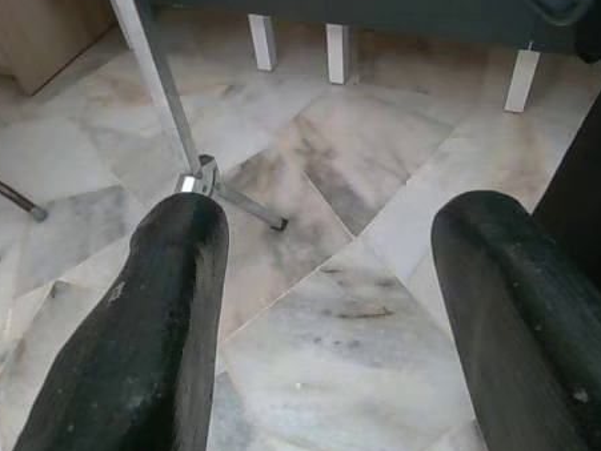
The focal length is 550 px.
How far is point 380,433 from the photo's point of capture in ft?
2.547

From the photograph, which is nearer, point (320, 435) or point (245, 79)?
point (320, 435)

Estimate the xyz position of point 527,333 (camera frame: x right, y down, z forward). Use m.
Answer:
(0.028, 0.013, 0.069)

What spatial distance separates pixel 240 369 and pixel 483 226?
2.638ft

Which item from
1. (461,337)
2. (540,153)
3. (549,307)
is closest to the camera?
(549,307)

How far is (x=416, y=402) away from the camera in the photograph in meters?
0.797

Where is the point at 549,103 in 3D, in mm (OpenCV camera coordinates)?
(534, -263, 1151)

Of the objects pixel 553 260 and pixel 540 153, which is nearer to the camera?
pixel 553 260

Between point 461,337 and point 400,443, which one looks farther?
point 400,443

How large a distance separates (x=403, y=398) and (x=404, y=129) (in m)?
0.574

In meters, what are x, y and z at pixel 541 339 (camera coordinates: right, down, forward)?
(0.029, 0.014, 0.067)

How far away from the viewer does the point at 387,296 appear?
90.6 centimetres

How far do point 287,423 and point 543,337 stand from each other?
78.0cm

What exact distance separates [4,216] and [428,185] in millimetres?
861

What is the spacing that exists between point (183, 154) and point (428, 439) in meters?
0.509

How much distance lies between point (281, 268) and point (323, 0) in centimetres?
51.0

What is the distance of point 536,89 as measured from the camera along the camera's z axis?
46.57 inches

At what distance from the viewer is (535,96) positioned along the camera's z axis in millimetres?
1171

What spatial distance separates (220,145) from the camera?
116.8 cm

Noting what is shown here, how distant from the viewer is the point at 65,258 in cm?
102.0

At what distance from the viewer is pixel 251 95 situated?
4.162ft

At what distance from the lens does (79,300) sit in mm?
960

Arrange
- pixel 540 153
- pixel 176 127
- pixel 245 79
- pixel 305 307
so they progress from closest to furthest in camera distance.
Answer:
pixel 176 127
pixel 305 307
pixel 540 153
pixel 245 79
